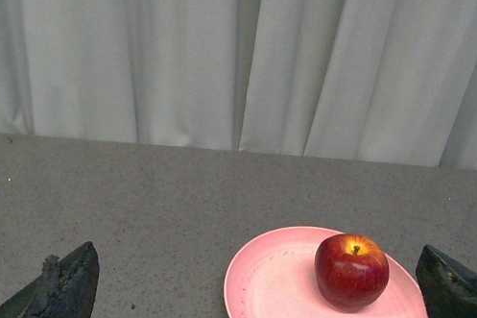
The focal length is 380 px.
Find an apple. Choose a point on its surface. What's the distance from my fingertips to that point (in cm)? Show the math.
Where the fingertips would meet: pixel (258, 256), depth ≈ 10.2 cm
Apple: pixel (350, 264), depth ≈ 39.9 cm
Ahead = object depth - fingertip depth = 39.9 - 10.2 = 29.7 cm
Right of the fingertips ≈ 12.7 cm
Down from the fingertips ≈ 6.3 cm
Straight-line distance = √(ahead² + right² + down²) = √(29.7² + 12.7² + 6.3²) = 32.9 cm
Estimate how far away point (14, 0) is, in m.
0.628
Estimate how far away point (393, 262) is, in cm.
46.5
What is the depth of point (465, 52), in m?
0.624
